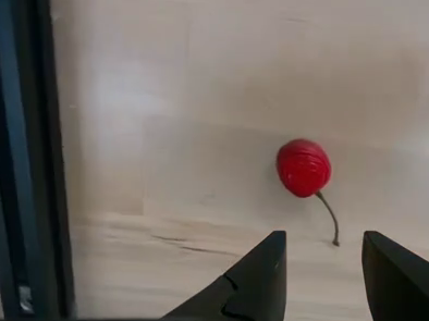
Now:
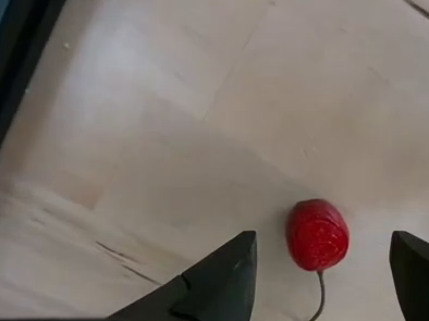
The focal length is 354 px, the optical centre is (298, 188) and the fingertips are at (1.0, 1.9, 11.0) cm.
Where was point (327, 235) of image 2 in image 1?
[307, 164]
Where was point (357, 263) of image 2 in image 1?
[347, 177]
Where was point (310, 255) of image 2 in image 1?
[303, 185]
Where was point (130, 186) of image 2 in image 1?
[159, 187]
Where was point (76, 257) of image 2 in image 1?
[147, 252]
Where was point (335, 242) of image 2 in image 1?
[316, 167]
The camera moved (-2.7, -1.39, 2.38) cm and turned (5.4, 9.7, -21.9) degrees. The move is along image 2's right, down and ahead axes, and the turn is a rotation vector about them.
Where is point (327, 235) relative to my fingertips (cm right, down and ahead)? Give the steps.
Match in image 1: (307, 164)
Lens distortion: small
With the camera's turn undone = (307, 164) rotated by (-5.4, -9.7, 21.9) degrees = (250, 190)
Disparity in x = 250 - 327 = -77 px
Pixels from centre = 250 - 298 = -48 px
Depth = (focal length * move right - pixels from centre * move ahead) / disparity = (354 * (-2.7) - (-48) * 2.38) / (-77) = (-955.8 - (-114.24)) / (-77) = -841.56 / (-77) = 10.9 cm
Right of the camera = (x - centre x) * depth / focal length = (327 - 298) * 10.9 / 354 = 0.9 cm
Down from the camera = (y - centre y) * depth / focal length = (235 - 188) * 10.9 / 354 = 1.4 cm
Offset = (right, down, depth) - fingertips = (0.9, 1.4, 10.9) - (1.0, 1.9, 11.0) = (-0.1, -0.5, -0.1) cm
Between the fingers? yes
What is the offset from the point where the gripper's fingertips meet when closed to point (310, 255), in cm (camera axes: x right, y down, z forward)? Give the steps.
Match in image 1: (303, 185)
Lens distortion: small
With the camera's turn undone = (303, 185) rotated by (-5.4, -9.7, 21.9) degrees = (238, 209)
Disparity in x = 238 - 310 = -72 px
Pixels from centre = 238 - 298 = -60 px
Depth = (focal length * move right - pixels from centre * move ahead) / disparity = (354 * (-2.7) - (-60) * 2.38) / (-72) = (-955.8 - (-142.8)) / (-72) = -813 / (-72) = 11.3 cm
Right of the camera = (x - centre x) * depth / focal length = (310 - 298) * 11.3 / 354 = 0.4 cm
Down from the camera = (y - centre y) * depth / focal length = (255 - 188) * 11.3 / 354 = 2.1 cm
Offset = (right, down, depth) - fingertips = (0.4, 2.1, 11.3) - (1.0, 1.9, 11.0) = (-0.6, 0.2, 0.3) cm
Between the fingers? yes
